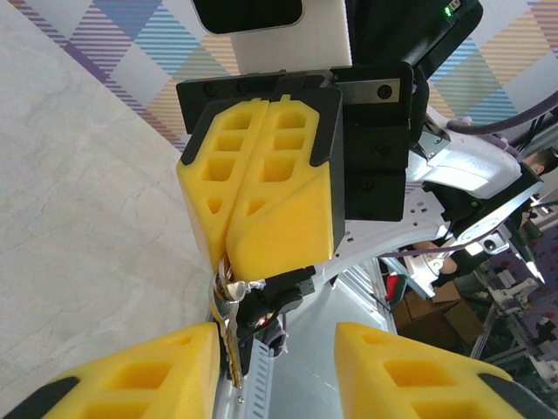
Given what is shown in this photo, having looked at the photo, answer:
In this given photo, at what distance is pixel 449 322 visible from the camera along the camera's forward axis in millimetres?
3081

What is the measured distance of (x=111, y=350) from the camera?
0.357m

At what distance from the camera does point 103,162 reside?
502 mm

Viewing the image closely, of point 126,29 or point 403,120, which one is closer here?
point 403,120

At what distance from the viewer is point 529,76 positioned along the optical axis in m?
0.594

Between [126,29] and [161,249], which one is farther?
[126,29]

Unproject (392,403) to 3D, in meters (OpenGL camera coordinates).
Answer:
(0.019, -0.031, -0.055)

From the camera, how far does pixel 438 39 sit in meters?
0.185

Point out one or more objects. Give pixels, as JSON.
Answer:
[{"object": "key", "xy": [229, 319]}]

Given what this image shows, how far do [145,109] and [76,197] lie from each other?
326 mm

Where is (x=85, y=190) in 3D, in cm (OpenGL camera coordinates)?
(-25.0, 2.6, -44.9)

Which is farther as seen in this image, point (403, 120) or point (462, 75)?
point (462, 75)

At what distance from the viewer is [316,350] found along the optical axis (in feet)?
2.068

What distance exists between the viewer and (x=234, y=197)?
0.317 feet

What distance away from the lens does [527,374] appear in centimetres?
284.7

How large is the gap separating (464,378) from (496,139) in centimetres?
43.5

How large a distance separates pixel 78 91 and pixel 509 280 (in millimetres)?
4299

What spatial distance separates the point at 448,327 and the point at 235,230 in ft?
11.770
